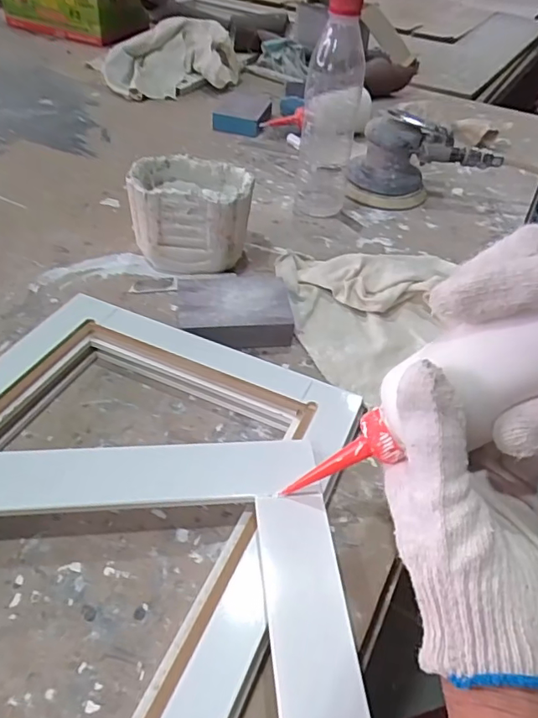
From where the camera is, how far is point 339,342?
46.1 centimetres

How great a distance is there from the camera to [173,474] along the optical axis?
31.5 centimetres

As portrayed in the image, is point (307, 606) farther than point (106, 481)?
No

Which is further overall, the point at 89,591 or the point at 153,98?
the point at 153,98

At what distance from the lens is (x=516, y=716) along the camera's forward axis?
197 millimetres

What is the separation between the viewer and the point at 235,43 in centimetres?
103.5

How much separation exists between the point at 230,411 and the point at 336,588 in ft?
0.536

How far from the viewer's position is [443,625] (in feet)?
0.728

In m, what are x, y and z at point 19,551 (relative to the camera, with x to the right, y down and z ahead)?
(-0.148, 0.114, 0.312)

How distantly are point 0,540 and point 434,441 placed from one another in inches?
10.23

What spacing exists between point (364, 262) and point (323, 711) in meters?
0.370

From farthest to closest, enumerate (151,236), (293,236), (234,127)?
(234,127) → (293,236) → (151,236)

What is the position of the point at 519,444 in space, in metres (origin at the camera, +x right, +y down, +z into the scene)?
(0.110, 0.038, 0.231)

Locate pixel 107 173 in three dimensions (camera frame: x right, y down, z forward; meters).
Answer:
(-0.206, -0.236, 0.669)

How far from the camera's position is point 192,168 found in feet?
1.724

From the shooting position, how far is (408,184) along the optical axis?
2.172 feet

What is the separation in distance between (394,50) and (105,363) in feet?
3.226

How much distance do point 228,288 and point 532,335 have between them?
0.967 ft

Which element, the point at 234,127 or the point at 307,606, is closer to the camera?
the point at 307,606

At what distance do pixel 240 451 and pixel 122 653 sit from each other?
12.6cm

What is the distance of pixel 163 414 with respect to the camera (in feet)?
1.295

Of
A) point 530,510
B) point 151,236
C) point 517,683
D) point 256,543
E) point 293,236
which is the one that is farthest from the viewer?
point 293,236

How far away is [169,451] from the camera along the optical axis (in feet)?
1.073
